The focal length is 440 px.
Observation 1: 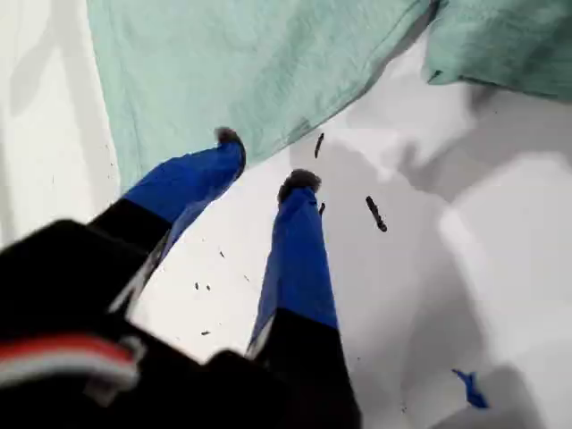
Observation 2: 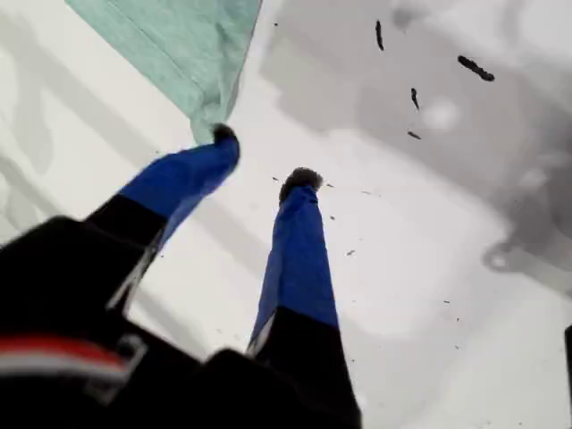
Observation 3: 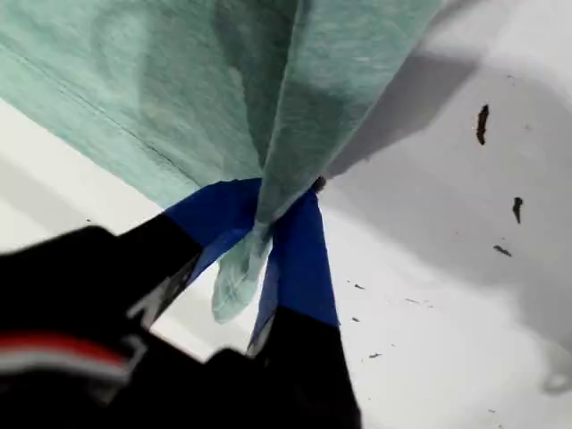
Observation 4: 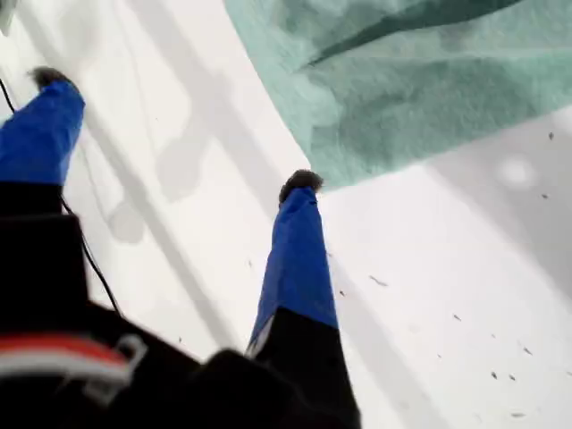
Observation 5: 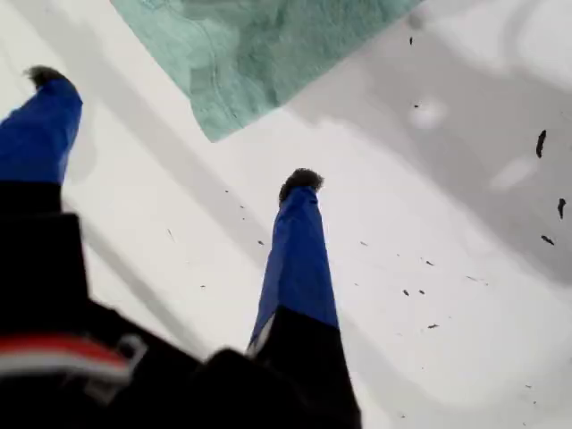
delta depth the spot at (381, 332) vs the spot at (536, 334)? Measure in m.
0.053 m.
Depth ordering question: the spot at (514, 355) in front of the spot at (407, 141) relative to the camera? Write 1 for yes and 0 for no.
0
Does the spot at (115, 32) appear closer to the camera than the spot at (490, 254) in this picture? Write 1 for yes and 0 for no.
0
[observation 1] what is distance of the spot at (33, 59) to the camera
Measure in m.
0.310 m.
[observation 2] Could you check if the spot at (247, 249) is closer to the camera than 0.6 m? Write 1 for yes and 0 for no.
1
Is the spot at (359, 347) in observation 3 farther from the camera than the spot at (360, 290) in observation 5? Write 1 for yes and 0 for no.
0
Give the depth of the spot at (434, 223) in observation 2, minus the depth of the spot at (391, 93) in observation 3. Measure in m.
0.082 m.
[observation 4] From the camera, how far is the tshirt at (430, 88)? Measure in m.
0.206 m.
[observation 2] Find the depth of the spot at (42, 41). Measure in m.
0.279 m.
